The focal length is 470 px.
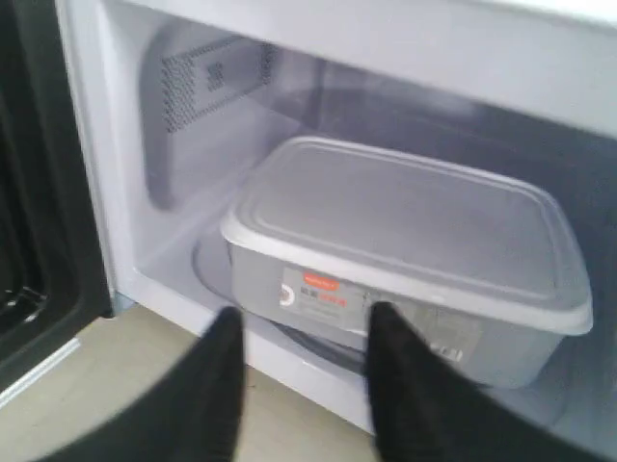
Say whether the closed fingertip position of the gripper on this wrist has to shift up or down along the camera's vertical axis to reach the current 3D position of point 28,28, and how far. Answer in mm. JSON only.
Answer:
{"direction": "up", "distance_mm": 111}

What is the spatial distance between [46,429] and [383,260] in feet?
0.70

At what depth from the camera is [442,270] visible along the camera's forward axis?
222 millimetres

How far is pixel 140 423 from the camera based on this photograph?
6.8 cm

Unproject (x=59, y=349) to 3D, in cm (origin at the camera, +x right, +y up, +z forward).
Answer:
(-16.0, -8.9, 31.0)

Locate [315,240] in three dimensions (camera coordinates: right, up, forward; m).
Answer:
(0.004, -0.014, 0.233)

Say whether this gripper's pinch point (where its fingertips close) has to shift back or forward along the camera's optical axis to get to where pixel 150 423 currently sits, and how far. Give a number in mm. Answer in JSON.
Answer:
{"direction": "back", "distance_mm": 53}

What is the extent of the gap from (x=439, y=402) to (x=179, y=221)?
0.28 metres

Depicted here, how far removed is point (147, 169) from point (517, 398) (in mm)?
243

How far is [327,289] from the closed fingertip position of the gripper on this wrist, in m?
0.11

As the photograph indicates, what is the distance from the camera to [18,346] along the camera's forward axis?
0.28m

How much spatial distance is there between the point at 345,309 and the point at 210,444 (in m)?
0.17

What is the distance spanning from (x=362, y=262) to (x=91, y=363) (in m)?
0.20

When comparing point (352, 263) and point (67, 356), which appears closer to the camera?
point (352, 263)

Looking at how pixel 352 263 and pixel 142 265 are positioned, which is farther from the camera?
pixel 142 265

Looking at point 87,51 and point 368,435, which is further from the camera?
point 368,435

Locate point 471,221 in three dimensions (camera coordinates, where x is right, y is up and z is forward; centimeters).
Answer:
(9.0, -0.6, 26.0)

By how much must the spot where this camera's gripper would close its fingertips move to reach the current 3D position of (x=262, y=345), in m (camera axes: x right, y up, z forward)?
(-0.024, -0.043, 0.146)

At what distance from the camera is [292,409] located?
0.975 feet

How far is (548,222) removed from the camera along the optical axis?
26.5 cm

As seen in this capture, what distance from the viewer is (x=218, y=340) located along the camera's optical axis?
96 mm

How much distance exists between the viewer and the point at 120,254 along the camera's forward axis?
290 millimetres

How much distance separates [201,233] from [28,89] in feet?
0.49

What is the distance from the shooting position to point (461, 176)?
0.991 ft

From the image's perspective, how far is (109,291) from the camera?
0.32 metres
